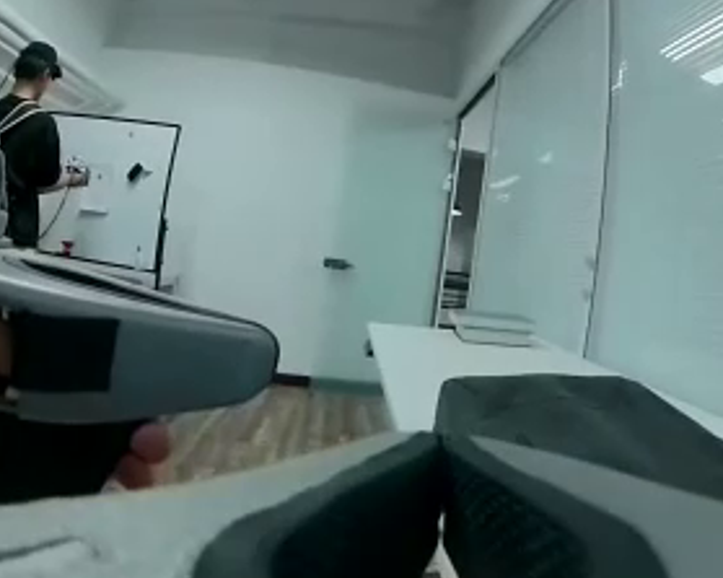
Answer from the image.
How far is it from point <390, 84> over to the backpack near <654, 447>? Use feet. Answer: 10.5 feet
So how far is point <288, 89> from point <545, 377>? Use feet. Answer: 10.2 feet
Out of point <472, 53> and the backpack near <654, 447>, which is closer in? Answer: the backpack near <654, 447>
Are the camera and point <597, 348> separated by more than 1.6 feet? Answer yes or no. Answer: yes
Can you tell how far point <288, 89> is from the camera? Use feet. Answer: 9.7 feet
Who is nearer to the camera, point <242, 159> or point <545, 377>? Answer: point <545, 377>
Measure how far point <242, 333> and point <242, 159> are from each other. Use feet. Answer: 10.3 feet
